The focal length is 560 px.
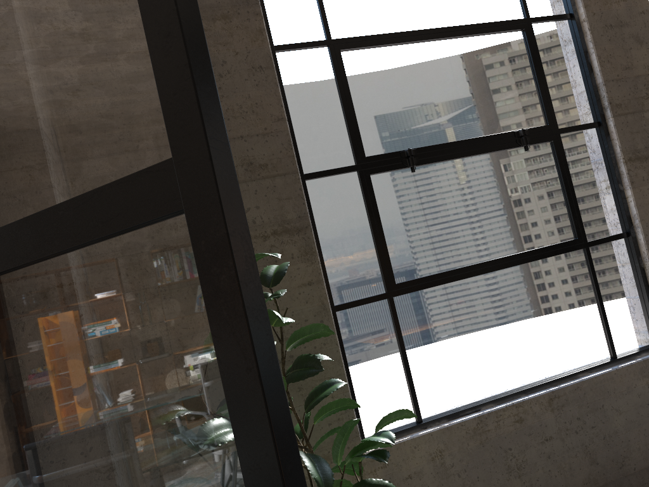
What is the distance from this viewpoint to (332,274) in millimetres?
2601

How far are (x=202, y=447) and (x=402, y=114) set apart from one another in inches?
96.5

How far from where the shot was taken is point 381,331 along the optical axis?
8.65 feet

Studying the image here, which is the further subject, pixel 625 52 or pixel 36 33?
pixel 625 52

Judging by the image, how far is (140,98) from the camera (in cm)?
55

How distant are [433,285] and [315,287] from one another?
0.61 meters

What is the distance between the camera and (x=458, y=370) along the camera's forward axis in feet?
8.91

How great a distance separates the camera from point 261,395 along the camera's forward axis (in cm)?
49

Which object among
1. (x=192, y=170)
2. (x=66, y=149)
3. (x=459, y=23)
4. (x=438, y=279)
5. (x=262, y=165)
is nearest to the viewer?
(x=192, y=170)

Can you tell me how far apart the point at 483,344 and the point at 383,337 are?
0.53m

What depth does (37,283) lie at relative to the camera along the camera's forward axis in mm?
643

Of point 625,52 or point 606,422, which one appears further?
point 625,52

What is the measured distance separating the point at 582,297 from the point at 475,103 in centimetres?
116

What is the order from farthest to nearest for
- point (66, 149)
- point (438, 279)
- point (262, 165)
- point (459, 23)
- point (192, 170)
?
point (459, 23)
point (438, 279)
point (262, 165)
point (66, 149)
point (192, 170)

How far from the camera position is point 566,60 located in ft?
10.1

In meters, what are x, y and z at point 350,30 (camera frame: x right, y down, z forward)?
(0.13, -1.05, 2.76)

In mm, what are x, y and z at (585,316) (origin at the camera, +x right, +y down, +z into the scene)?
(1365, 383, 2942)

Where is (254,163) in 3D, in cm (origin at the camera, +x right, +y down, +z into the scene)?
(-31, -35, 249)

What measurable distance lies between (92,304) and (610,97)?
3.16 metres

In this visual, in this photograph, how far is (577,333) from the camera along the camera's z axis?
2.92 metres

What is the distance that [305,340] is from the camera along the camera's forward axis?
1.92 m

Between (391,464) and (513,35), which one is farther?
(513,35)

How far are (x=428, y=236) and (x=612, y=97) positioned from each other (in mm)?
1335
